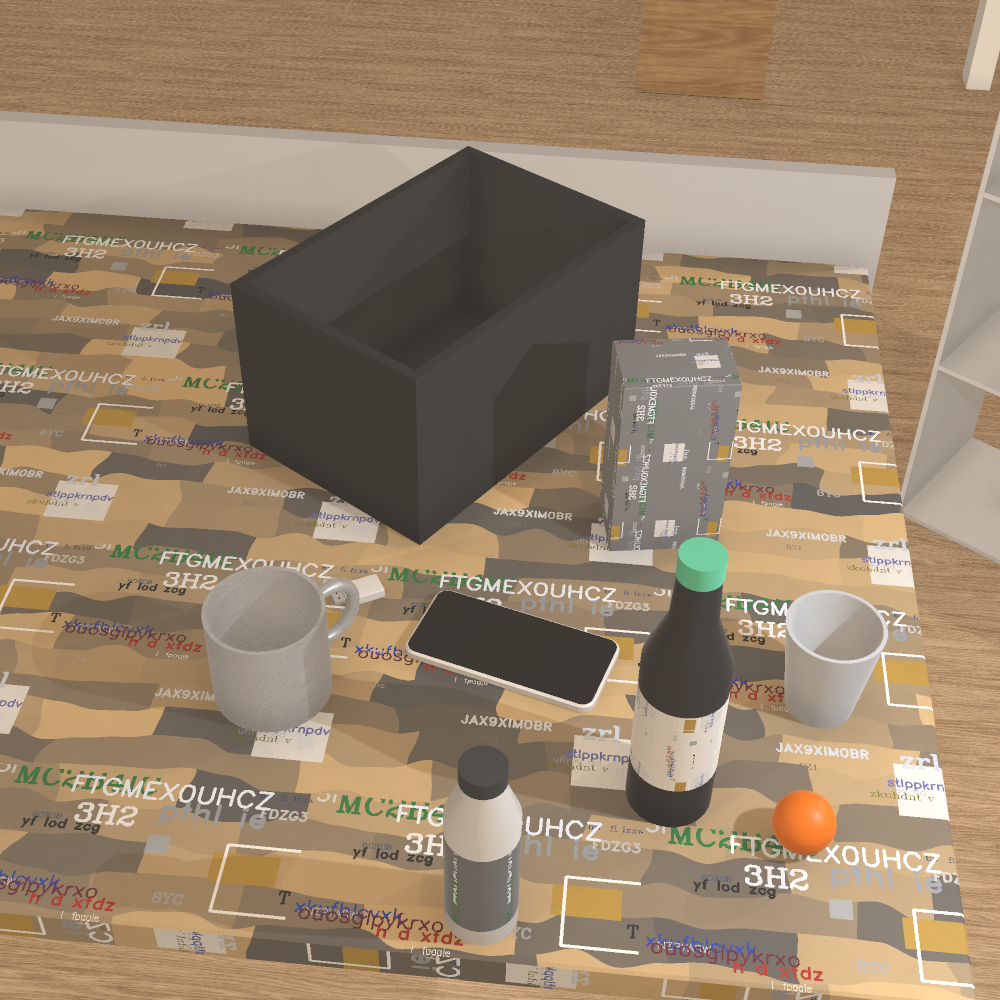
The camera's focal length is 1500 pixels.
Tell me the distance from the camera to the point at 582,139. Round it.
Looks like 3.5 m.
I need to know: is the phone at pixel 513,650 nearer the camera than the ball at pixel 804,822 is?
nope
Camera-to-point at 306,678 range? Round it.
Close to 1.1 m.
The point at 40,409 is further than the bottle at pixel 482,849 by how much? Round it.
by 0.5 m
which is nearer, the point at 473,187 or the cup at pixel 832,636
Going with the cup at pixel 832,636.
How much distance separates the camera from the point at 254,349? Round it.
I'd estimate 1.2 m.
